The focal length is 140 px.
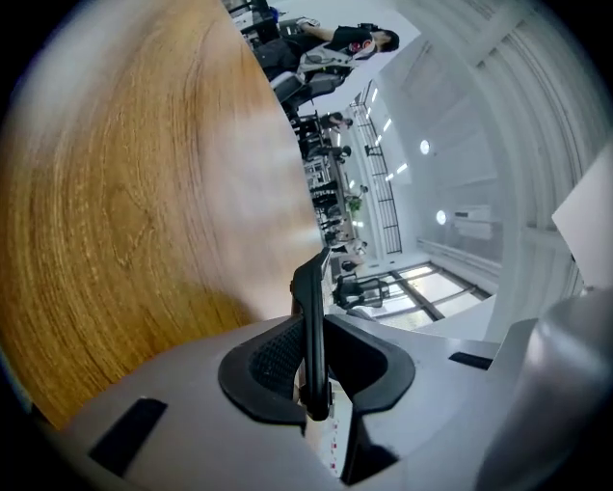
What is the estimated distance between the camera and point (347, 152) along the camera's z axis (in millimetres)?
2228

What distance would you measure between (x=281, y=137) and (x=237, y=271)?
0.526 metres

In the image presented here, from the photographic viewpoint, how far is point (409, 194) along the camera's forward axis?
5.172 meters

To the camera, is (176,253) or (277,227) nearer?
(176,253)

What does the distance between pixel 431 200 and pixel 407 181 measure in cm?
126.4

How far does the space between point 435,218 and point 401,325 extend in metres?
4.442

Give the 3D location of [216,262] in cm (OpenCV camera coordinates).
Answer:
(-7.2, 1.4, 10.7)

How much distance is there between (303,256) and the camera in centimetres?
41.7

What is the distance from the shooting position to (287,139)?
0.558 meters

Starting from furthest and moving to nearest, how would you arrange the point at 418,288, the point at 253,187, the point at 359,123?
the point at 359,123 → the point at 418,288 → the point at 253,187

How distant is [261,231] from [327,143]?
10.989 ft

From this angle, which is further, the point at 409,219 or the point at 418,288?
the point at 409,219

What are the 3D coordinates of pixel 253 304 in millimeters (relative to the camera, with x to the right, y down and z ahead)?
(-56, 63, 146)

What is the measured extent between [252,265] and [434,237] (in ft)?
23.410

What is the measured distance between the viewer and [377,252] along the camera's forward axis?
19.846 feet

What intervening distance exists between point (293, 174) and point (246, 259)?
0.475m

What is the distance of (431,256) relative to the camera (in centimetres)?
500.0

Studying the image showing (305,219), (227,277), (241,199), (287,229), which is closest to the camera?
(227,277)

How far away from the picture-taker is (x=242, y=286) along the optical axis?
0.439 ft

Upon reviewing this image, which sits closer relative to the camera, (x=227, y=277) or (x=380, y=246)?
(x=227, y=277)

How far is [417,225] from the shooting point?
17.828ft

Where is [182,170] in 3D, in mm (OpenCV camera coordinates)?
(-92, -55, 82)

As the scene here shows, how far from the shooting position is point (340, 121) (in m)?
2.746
